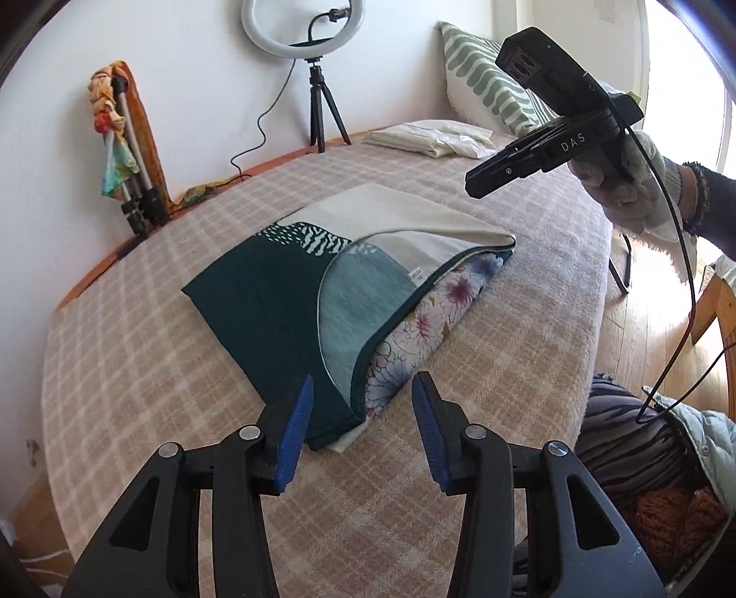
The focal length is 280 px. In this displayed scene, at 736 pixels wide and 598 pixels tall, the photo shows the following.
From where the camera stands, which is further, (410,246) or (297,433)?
(410,246)

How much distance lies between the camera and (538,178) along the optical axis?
1.396 ft

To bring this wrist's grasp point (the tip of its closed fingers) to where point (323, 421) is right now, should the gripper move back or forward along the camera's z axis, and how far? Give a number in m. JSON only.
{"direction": "forward", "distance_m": 0.033}

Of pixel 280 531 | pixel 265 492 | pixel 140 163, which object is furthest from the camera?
pixel 140 163

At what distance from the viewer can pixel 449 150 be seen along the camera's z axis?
1.525 ft

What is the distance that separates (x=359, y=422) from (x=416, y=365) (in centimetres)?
5.7

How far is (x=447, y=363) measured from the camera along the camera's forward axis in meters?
0.190

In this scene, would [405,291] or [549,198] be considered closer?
[405,291]

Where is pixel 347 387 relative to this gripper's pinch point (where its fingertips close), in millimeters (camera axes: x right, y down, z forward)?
(-10, 18, 46)

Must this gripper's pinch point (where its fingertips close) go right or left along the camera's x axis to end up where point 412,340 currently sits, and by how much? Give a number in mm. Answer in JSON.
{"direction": "right", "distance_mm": 35}

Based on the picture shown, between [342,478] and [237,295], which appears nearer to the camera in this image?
[342,478]

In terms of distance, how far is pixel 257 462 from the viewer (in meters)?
0.066

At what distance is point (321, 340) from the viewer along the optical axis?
0.654 feet

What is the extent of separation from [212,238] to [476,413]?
0.362 meters

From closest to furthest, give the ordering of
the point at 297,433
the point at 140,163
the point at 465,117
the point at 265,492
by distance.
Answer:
1. the point at 265,492
2. the point at 297,433
3. the point at 140,163
4. the point at 465,117

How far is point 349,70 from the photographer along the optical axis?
533 millimetres

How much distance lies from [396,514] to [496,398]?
0.323 feet

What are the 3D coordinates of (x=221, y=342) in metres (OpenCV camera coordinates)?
(-0.116, 0.031, 0.211)

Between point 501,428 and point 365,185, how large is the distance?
1.152 ft

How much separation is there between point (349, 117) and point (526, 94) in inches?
31.04

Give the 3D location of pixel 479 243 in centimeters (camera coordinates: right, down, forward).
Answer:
(11.9, -6.3, 26.7)

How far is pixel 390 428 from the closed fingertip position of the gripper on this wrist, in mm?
57

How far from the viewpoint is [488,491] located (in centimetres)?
5.0

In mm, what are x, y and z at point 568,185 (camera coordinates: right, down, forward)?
(415, -242, 420)

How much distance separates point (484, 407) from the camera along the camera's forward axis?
0.164 meters

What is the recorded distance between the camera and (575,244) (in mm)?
279

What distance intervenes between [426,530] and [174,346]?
9.86 inches
